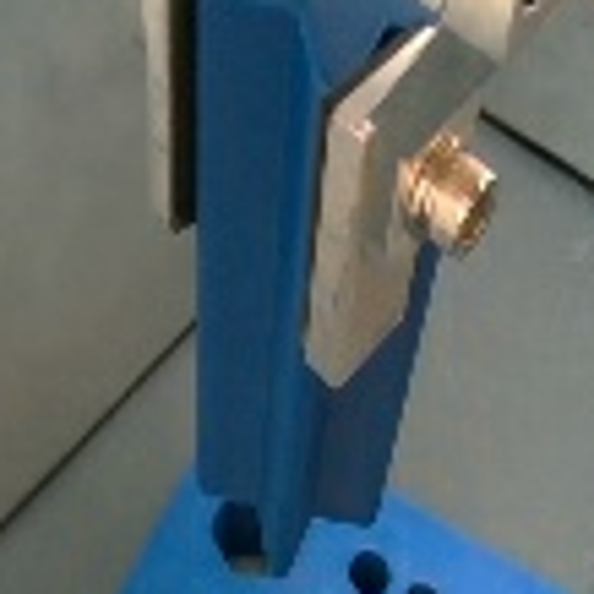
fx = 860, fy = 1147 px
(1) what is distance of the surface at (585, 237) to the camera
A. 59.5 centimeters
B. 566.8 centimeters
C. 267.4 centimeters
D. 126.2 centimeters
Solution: A
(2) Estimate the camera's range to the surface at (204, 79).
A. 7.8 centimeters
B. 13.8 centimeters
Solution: B
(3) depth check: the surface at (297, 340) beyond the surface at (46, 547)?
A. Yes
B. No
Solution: B
